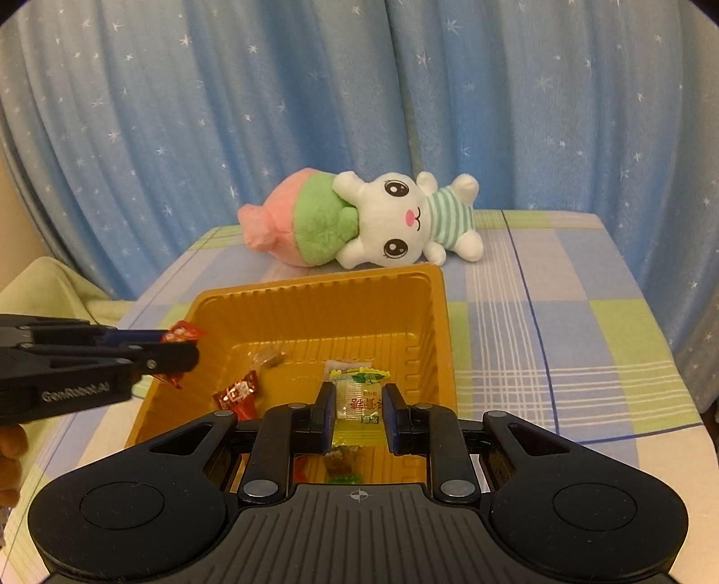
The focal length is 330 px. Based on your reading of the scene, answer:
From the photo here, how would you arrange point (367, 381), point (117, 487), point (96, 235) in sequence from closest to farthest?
1. point (117, 487)
2. point (367, 381)
3. point (96, 235)

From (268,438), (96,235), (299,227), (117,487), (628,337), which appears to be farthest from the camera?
(96,235)

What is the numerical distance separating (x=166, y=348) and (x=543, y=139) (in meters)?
0.600

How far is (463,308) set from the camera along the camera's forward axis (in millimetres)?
363

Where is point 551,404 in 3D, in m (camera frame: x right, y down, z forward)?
(0.168, 0.081, 0.251)

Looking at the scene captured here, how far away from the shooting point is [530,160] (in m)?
0.491

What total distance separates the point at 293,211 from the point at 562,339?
347 millimetres

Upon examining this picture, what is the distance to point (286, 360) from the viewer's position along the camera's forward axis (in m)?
0.351

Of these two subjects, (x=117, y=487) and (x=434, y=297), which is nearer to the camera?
(x=117, y=487)

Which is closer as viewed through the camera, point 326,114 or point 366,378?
point 366,378

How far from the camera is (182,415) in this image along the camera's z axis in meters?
0.294

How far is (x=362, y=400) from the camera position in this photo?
13.6 centimetres

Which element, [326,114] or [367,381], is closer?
[367,381]

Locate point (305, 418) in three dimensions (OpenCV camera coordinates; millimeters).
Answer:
(-16, 32, 95)

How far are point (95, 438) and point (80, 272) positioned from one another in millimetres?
1121

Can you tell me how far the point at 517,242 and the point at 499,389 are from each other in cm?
25.2

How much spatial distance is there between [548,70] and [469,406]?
520mm

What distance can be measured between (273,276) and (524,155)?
47.2cm

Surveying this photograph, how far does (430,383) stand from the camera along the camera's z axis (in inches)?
9.81

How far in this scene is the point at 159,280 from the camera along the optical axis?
58.4 centimetres

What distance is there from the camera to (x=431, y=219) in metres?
0.403

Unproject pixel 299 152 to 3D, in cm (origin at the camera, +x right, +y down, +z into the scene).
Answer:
(-12.4, -32.9, 63.8)

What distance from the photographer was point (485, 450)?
8.3 centimetres
